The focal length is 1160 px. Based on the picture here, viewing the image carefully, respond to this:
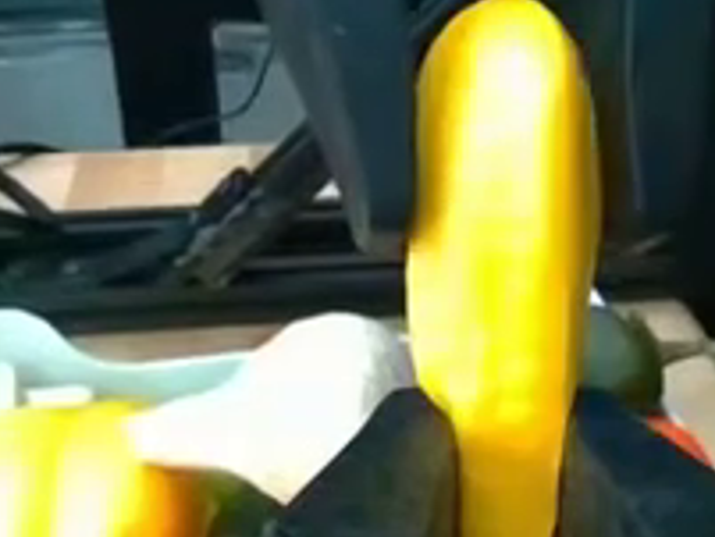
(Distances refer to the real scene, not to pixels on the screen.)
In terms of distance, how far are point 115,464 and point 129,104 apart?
603mm

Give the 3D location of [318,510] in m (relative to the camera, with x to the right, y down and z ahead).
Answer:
(-0.003, 0.016, 0.078)

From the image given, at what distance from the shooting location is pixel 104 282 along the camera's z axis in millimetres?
477

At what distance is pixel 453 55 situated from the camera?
0.11 metres

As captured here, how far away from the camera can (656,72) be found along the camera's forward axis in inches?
4.21

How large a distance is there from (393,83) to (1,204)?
46.6 cm

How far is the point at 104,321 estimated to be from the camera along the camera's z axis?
473mm

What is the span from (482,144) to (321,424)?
153 mm

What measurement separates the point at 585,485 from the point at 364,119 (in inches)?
1.66

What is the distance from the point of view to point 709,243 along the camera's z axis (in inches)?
18.40

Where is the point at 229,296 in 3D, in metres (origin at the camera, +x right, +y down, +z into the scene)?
(-0.052, 0.011, 0.473)

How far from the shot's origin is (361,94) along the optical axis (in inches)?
4.36

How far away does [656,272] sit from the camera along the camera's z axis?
1.613 feet

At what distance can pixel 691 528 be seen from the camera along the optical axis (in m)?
0.07

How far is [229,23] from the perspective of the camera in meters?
0.79

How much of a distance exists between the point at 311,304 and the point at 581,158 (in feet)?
1.23

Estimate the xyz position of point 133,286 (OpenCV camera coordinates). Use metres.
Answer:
(-0.091, 0.007, 0.473)
